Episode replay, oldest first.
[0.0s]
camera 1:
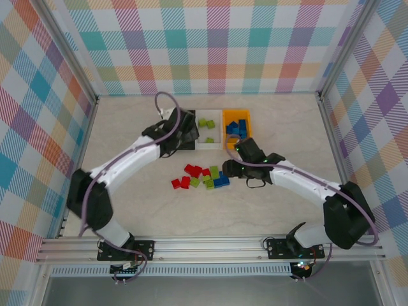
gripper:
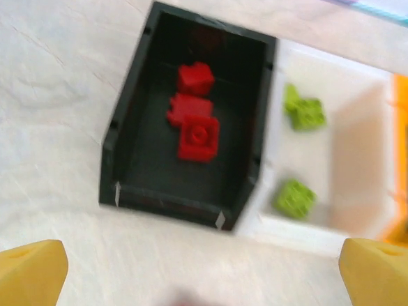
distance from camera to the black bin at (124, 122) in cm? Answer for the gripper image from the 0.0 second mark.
21.0 cm
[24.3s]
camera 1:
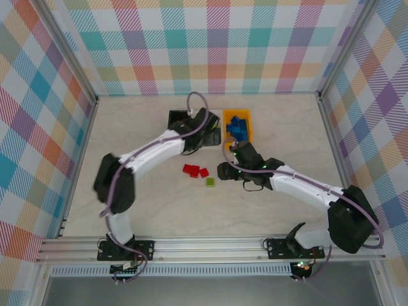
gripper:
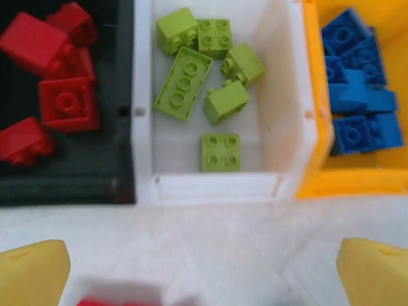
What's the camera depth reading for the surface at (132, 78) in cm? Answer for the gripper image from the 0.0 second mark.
21.6 cm
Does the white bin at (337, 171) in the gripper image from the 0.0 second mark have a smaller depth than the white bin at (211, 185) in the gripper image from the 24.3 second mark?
No
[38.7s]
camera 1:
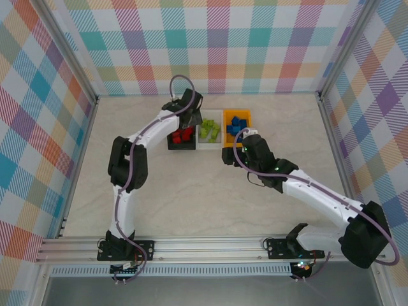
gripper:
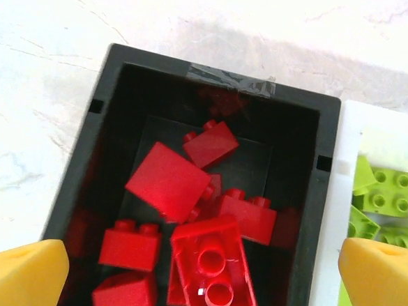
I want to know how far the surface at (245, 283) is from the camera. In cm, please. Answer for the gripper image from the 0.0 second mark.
26.3 cm
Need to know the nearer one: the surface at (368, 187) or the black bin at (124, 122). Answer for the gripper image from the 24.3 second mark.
The black bin at (124, 122)
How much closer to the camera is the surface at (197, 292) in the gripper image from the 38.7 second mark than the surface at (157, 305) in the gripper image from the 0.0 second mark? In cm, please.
11.2 cm
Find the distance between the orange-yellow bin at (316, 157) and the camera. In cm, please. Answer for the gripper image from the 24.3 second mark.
19.1 cm
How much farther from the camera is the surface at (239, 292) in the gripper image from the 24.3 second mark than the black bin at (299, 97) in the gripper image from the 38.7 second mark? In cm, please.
9.6 cm
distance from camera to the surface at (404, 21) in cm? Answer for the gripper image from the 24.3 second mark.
24.2 cm
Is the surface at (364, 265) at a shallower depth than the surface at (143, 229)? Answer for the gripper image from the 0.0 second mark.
Yes
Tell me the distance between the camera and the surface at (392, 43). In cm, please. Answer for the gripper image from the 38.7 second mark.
23.3 cm
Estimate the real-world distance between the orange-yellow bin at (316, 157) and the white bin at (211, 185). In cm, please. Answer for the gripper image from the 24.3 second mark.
7.7 cm
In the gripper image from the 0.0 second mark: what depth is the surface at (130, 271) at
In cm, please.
24.7 cm
